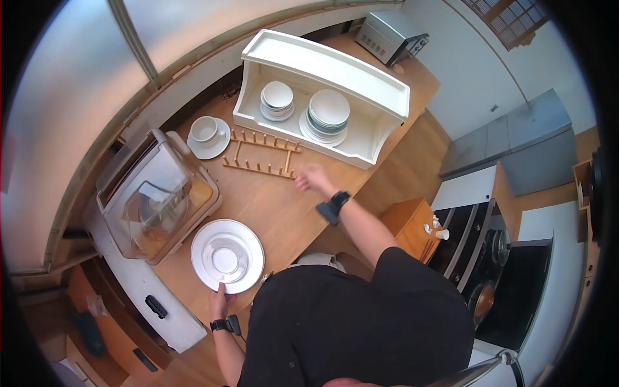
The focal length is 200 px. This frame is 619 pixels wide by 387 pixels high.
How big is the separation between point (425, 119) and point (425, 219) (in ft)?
4.485

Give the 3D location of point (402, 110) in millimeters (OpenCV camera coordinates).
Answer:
(329, -285, 553)

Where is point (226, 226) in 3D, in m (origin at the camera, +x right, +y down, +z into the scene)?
(-0.256, 0.102, 0.624)

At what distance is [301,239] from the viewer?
0.690 metres

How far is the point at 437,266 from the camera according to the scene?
112.0 centimetres

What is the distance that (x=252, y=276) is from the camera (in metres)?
0.607

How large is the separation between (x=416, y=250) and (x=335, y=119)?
1026 millimetres

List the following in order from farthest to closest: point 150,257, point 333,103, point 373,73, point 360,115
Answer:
point 360,115
point 333,103
point 373,73
point 150,257

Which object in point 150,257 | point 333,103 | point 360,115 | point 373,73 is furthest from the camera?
point 360,115

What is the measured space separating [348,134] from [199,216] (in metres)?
0.627

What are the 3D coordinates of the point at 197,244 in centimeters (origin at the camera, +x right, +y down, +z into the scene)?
(-35.9, 16.5, 59.1)

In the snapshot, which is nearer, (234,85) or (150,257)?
(150,257)

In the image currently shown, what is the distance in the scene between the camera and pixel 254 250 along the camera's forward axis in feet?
2.044

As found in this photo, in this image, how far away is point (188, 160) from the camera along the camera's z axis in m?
0.479

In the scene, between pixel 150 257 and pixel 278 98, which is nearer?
pixel 150 257

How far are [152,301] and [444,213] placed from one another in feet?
6.539

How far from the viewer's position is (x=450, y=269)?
91.8 cm

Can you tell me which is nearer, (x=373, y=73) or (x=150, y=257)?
(x=150, y=257)

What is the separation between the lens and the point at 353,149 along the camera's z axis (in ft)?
2.456

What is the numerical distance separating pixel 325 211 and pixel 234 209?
1.086 feet

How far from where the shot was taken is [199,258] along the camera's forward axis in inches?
22.77

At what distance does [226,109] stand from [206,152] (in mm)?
204

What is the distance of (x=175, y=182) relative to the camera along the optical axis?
1.257 ft
